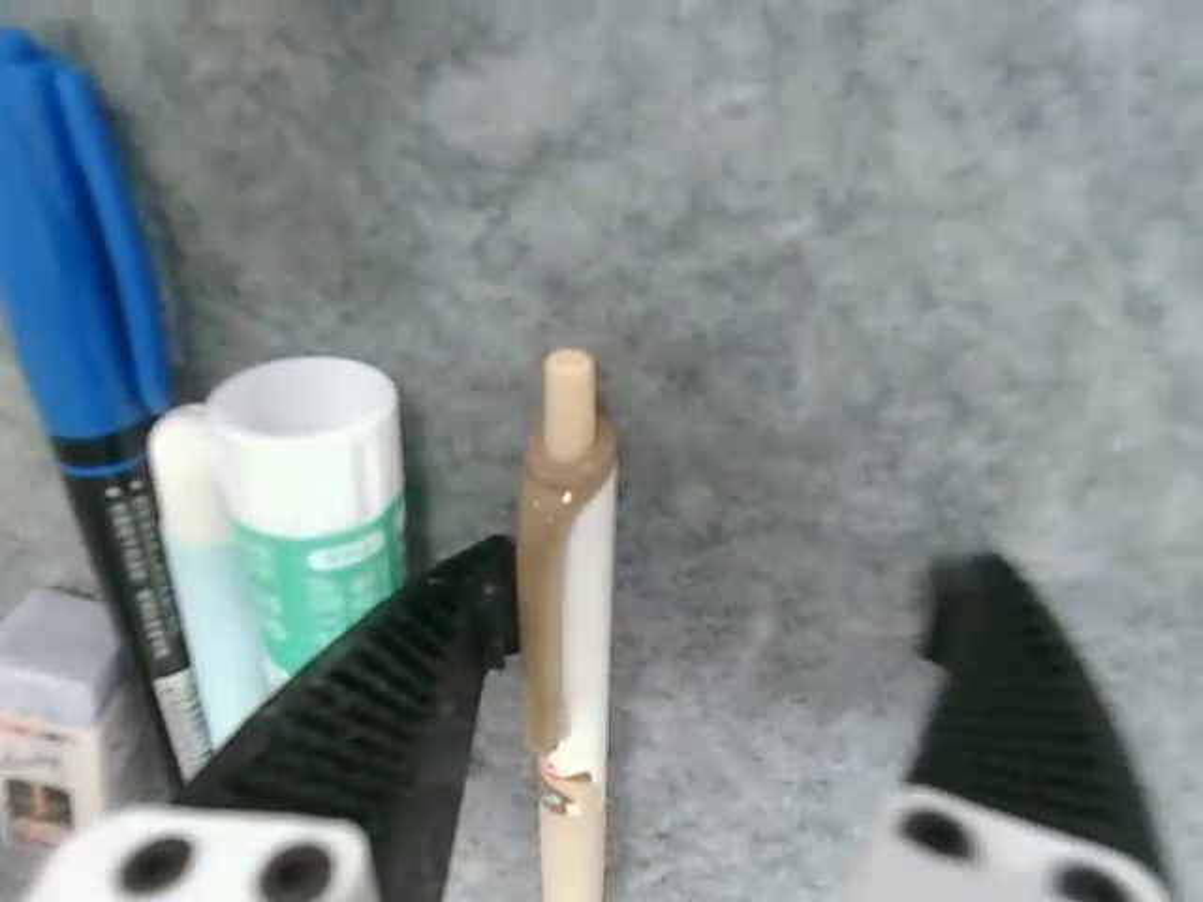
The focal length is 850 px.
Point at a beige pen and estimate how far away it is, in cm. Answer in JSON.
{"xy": [564, 621], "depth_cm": 10.5}
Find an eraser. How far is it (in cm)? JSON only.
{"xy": [46, 716], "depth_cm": 11.4}
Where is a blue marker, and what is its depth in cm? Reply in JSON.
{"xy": [85, 280], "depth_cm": 8.7}
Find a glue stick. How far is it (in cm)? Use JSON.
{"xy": [301, 508], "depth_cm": 9.1}
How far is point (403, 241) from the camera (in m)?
0.089
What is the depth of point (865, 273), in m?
0.086
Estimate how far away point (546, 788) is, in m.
0.125
